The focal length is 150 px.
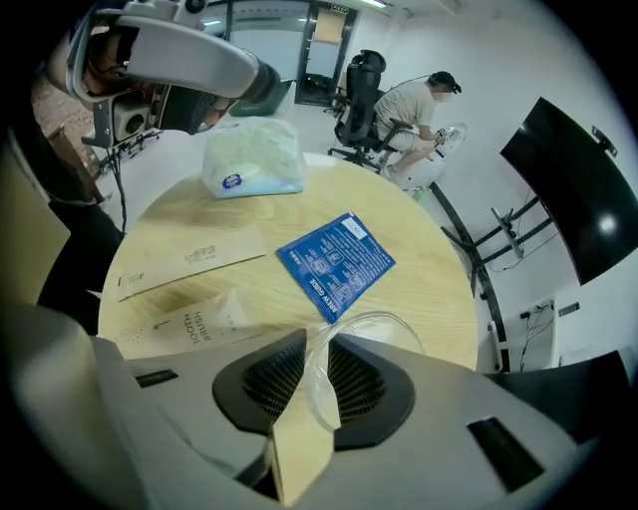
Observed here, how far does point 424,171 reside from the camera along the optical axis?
2265mm

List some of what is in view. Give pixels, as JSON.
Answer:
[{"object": "tan card pack", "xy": [298, 453]}, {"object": "blue brew-guide sachet", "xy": [337, 262]}]

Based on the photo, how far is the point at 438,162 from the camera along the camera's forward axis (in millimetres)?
2072

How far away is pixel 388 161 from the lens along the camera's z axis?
2343mm

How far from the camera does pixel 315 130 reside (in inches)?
115.58

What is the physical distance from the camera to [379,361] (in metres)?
0.138

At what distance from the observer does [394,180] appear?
7.396 feet

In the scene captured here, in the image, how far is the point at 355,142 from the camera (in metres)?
1.596
